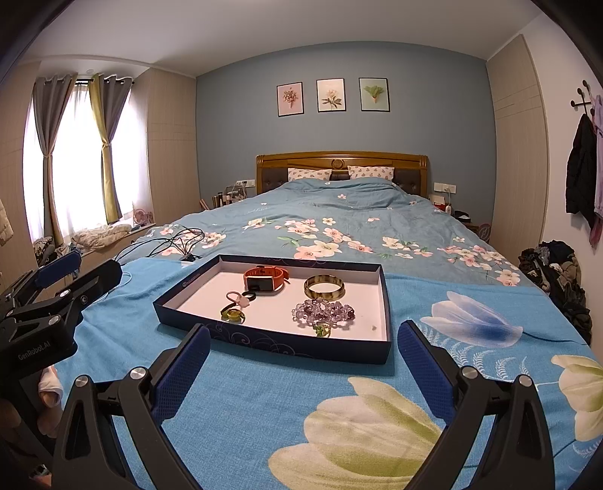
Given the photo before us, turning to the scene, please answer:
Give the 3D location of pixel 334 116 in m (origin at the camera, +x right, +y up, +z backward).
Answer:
(0.328, 1.477, -2.016)

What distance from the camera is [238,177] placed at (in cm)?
258.1

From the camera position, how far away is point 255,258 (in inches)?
16.19

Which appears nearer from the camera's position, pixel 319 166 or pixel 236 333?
pixel 236 333

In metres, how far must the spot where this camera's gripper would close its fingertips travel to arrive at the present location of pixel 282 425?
0.100

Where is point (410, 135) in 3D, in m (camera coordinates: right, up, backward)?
(1.075, 1.247, -1.873)

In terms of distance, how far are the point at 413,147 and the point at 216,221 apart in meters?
1.959

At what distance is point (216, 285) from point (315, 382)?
0.820ft

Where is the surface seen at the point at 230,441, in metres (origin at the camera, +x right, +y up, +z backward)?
(-0.056, -0.141, -0.134)

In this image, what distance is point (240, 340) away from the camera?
9.43 inches

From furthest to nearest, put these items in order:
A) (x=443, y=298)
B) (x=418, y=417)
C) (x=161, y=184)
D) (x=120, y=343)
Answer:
(x=161, y=184) → (x=443, y=298) → (x=120, y=343) → (x=418, y=417)

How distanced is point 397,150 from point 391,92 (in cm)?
64.5

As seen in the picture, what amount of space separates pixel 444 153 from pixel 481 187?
55.2 centimetres

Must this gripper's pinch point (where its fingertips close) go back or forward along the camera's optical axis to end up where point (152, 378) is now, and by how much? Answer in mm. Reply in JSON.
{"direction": "back", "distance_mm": 69}

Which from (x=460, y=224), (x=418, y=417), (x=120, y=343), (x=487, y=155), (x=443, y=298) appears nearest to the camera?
(x=418, y=417)

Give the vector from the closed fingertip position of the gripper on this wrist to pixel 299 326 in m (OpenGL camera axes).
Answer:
(-0.006, -0.043, -0.146)

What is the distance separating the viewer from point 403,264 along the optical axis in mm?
610

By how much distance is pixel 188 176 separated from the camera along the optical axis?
8.372 ft

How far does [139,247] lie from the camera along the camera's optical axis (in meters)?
0.862

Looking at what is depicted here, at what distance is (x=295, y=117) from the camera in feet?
6.986

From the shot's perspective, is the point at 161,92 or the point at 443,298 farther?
the point at 161,92

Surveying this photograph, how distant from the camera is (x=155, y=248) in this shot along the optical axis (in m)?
0.848

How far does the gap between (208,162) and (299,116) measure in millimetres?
1306

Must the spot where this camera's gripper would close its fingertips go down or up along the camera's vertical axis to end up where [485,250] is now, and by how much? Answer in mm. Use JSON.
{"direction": "up", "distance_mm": 80}

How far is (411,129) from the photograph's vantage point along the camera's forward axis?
1842 mm

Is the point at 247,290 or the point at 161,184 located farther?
the point at 161,184

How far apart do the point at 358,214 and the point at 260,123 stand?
1.808 m
